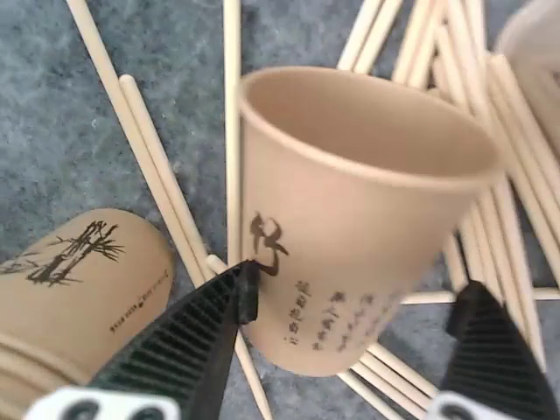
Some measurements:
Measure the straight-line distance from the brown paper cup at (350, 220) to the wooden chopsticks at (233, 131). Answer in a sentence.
In the real scene, the brown paper cup at (350, 220) and the wooden chopsticks at (233, 131) are separated by 7.7 centimetres, point to point.
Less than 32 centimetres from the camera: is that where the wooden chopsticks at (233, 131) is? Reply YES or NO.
YES
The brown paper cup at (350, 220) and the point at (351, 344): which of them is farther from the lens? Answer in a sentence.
Of the brown paper cup at (350, 220) and the point at (351, 344), the camera is farther from the point at (351, 344).
